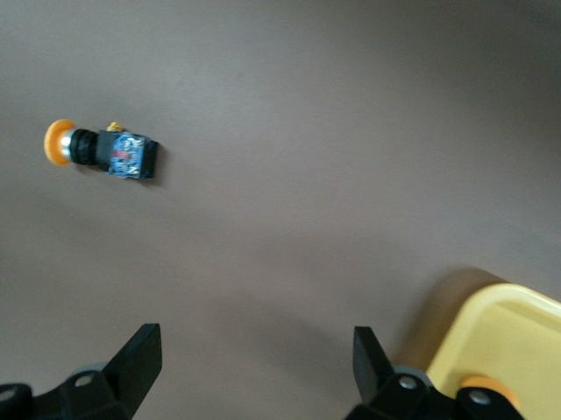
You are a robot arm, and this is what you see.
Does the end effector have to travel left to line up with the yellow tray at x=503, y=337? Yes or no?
No
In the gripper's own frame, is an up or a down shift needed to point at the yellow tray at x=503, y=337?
Down
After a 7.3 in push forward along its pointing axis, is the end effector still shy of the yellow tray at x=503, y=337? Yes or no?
No
